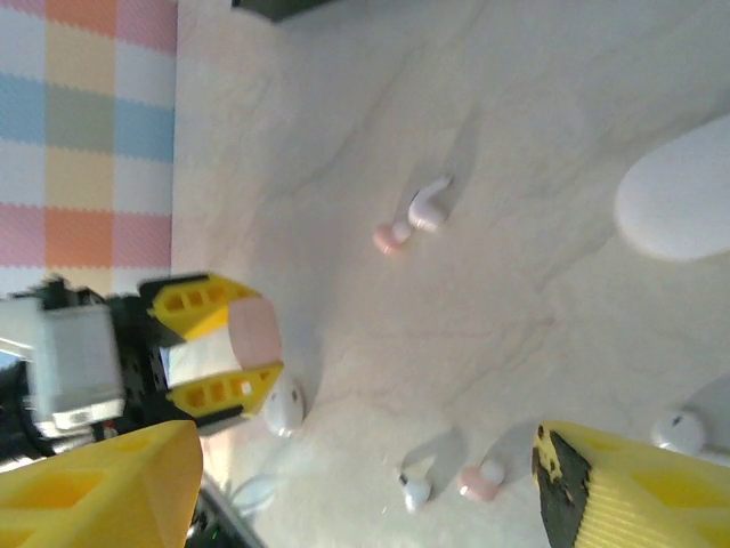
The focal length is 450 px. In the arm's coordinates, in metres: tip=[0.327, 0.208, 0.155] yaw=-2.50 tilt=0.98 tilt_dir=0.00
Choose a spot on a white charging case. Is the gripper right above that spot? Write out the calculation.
White charging case: pixel (684, 206)
Where the gripper would land: (634, 371)
Gap right in the image: about 0.028 m
Gap up in the image: about 0.060 m
Image right, in the arm's axes = (cos(yaw), sin(yaw)) = (cos(-2.50), sin(-2.50)) = (-0.801, -0.598)
Image up, in the arm's axes = (-sin(yaw), cos(yaw)) = (0.598, -0.801)
Move = gap right * image right + gap up * image up = 0.028 * (-0.801, -0.598) + 0.060 * (0.598, -0.801) = (0.013, -0.065) m
New position = tip + move = (0.327, 0.208) + (0.013, -0.065) = (0.340, 0.143) m
Length of the move = sqrt(0.013^2 + (-0.065)^2) = 0.066 m
Lined up (within 0.02 m)? 0.066 >= 0.02, so no
